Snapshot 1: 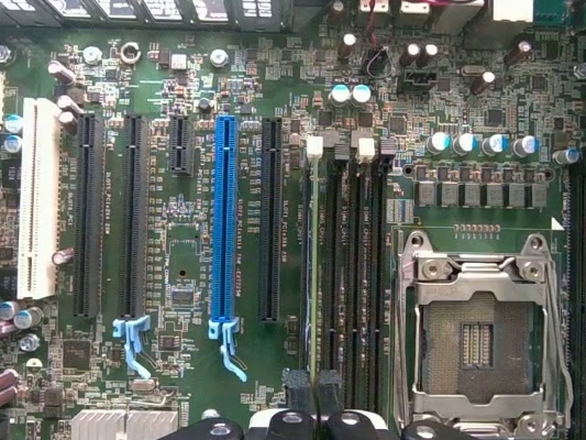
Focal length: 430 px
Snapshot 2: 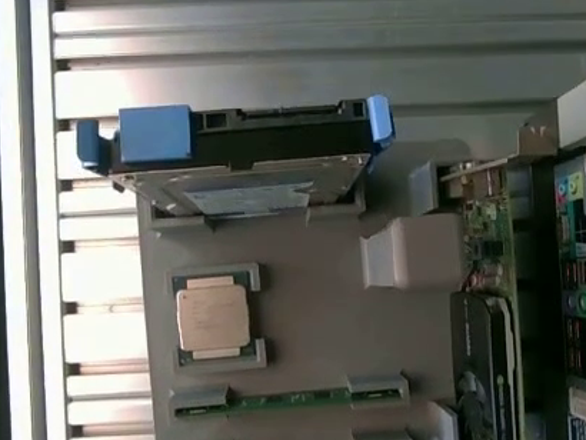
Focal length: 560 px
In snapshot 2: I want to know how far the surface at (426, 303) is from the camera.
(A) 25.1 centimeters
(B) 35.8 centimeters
B
